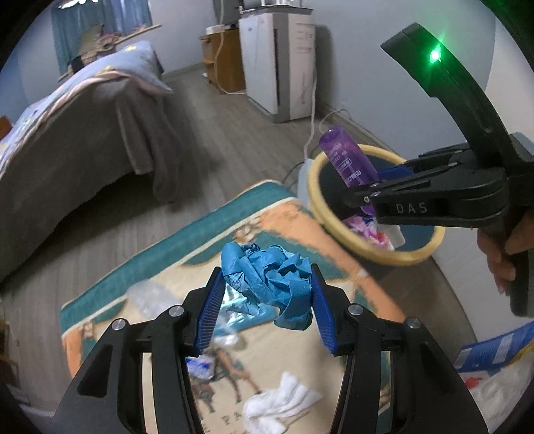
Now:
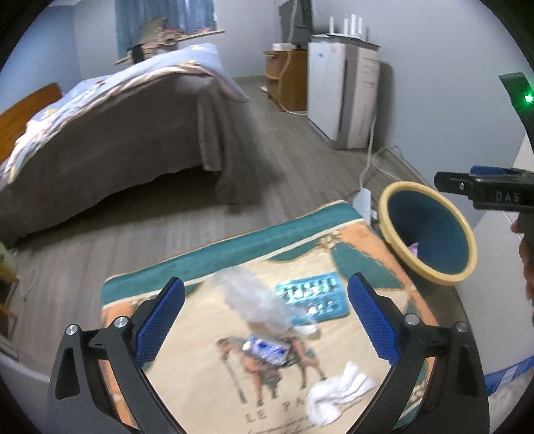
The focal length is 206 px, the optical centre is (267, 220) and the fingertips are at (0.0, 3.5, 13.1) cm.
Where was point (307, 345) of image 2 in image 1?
[234, 356]
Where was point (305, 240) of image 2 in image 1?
[220, 235]
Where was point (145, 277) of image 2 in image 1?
[84, 301]
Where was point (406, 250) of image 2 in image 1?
[343, 230]
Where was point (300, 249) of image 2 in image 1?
[215, 247]
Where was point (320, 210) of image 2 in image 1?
[239, 197]
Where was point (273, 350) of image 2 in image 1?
[198, 365]
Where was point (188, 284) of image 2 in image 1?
[115, 303]
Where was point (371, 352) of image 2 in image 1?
[310, 359]
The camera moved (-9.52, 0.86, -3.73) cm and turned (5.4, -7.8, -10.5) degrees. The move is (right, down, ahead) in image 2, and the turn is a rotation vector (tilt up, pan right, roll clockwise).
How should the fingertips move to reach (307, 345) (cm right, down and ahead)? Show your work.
In image 1: (234, 356)
Lens distortion: too large to triangulate
Estimated depth ~ 23.0 cm
Right of the camera ~ 5.2 cm
Down from the camera ~ 16.2 cm
Offset = (right, down, depth) - fingertips = (5.2, 16.2, 23.0) - (0.0, 3.5, 13.1) = (5.2, 12.7, 9.9) cm
Is that point where the fingertips would close? no
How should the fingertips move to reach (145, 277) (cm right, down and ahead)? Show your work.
In image 1: (84, 301)
Lens distortion: too large to triangulate
Estimated depth ~ 28.8 cm
Right of the camera ~ -20.3 cm
Down from the camera ~ 9.4 cm
Offset = (right, down, depth) - fingertips = (-20.3, 9.4, 28.8) - (0.0, 3.5, 13.1) = (-20.3, 5.9, 15.7) cm
Is that point where the fingertips would close? no
